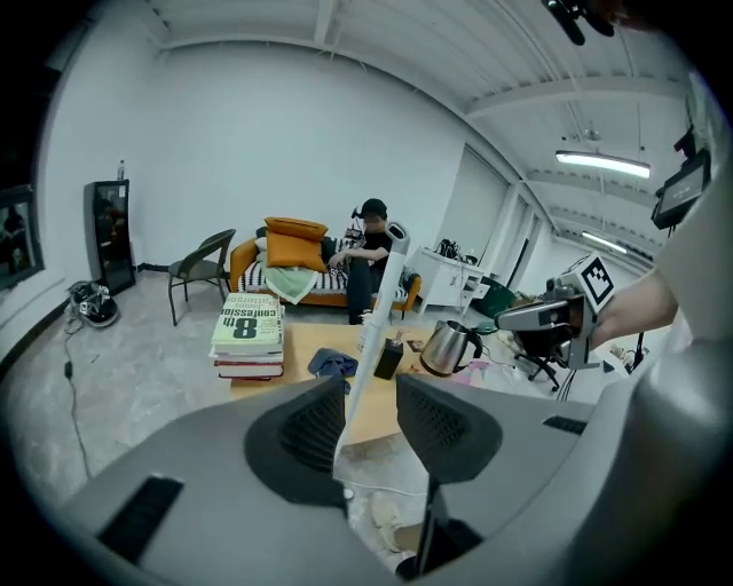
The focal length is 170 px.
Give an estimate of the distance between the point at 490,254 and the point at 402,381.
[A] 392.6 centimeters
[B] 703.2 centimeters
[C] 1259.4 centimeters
[A] 392.6 centimeters

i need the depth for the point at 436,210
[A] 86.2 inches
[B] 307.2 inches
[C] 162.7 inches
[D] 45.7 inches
[A] 86.2 inches

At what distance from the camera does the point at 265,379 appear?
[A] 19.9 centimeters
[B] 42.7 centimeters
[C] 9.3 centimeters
[B] 42.7 centimeters

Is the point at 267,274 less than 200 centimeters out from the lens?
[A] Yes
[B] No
[A] Yes

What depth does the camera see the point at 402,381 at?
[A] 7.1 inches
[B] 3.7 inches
[B] 3.7 inches

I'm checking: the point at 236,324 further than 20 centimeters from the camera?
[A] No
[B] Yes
[B] Yes

